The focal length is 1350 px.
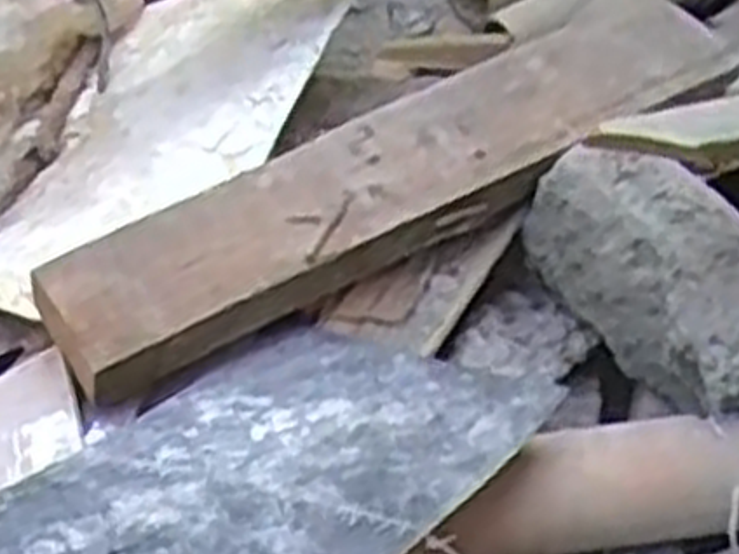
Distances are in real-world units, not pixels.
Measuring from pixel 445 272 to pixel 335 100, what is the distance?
0.834 ft

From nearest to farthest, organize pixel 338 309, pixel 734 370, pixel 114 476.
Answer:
pixel 114 476
pixel 734 370
pixel 338 309

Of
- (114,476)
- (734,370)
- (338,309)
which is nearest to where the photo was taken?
(114,476)

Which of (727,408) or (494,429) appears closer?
(494,429)

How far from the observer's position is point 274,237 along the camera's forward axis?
0.885 metres

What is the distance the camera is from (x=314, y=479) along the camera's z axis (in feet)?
2.421

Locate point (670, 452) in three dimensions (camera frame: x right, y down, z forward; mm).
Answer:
(175, 102, 836)

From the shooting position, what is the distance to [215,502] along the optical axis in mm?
712

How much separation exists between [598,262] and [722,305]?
3.61 inches

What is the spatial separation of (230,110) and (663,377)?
366 millimetres

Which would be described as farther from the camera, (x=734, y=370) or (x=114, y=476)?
(x=734, y=370)

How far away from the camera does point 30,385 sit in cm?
84.6

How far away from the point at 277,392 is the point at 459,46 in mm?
540

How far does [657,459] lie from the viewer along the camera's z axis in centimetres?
83.2

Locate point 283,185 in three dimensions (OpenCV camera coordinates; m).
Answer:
(-0.059, -0.062, 0.920)

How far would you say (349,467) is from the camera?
0.752 meters

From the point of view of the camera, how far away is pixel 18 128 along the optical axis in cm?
114.9

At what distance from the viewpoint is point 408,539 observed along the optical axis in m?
0.680

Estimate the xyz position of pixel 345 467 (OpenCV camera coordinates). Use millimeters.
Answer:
(-14, 104, 752)

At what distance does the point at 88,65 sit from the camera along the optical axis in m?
1.200

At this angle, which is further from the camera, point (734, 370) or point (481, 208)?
point (481, 208)

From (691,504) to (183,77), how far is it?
0.526m

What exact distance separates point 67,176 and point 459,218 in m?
0.318
